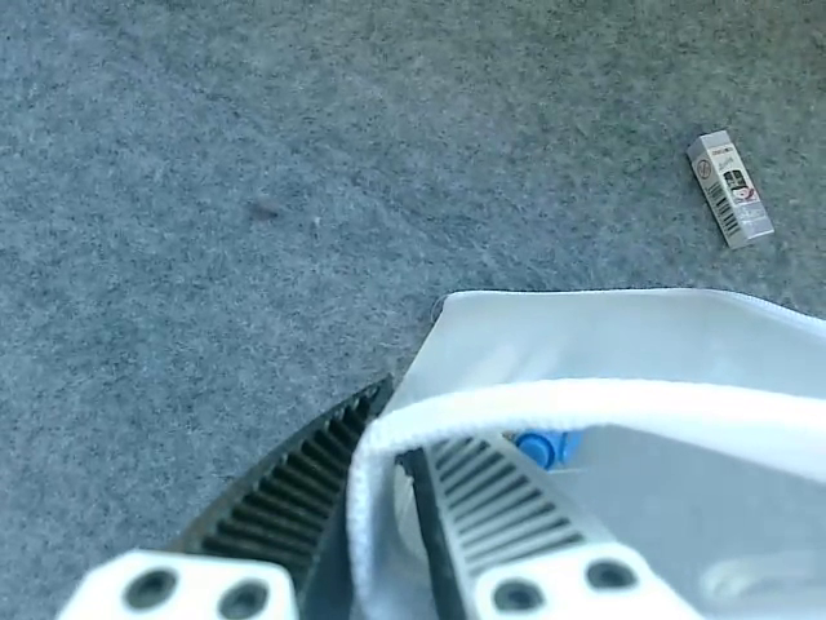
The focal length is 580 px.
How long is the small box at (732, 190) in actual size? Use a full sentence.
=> Judging from the image, the small box at (732, 190) is about 5.9 cm long.
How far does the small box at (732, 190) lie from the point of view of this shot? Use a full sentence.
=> The depth of the small box at (732, 190) is 28.7 cm.
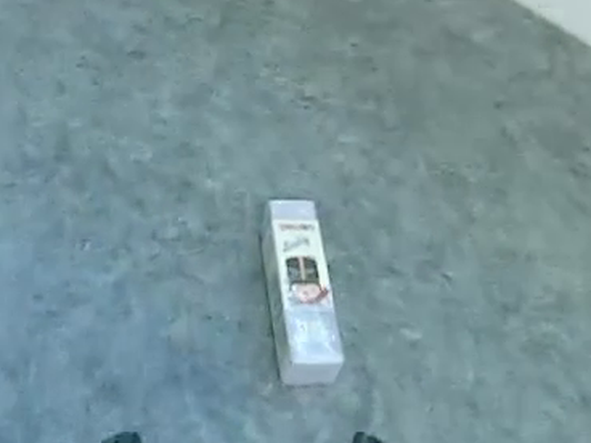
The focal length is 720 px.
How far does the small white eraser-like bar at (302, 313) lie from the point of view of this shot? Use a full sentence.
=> The depth of the small white eraser-like bar at (302, 313) is 22.2 cm.
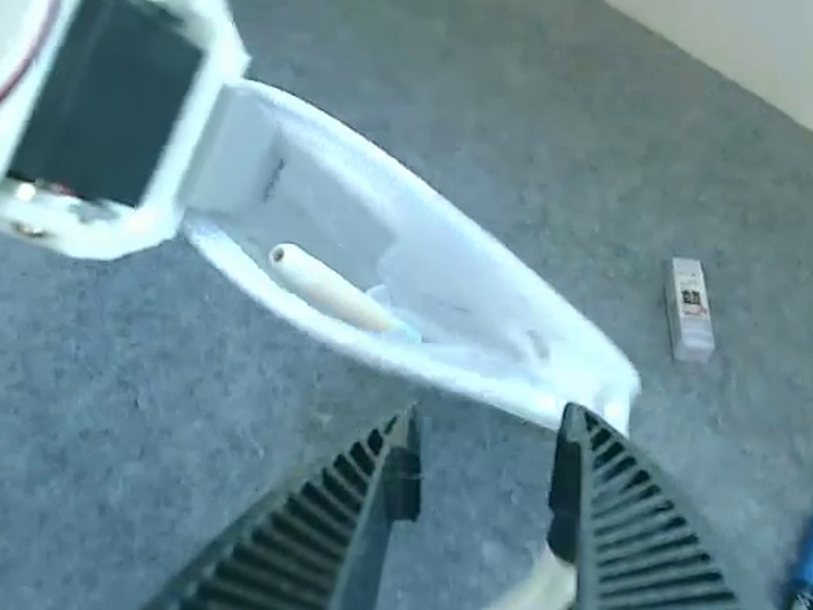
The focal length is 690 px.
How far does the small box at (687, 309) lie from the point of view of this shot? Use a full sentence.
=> The depth of the small box at (687, 309) is 35.9 cm.
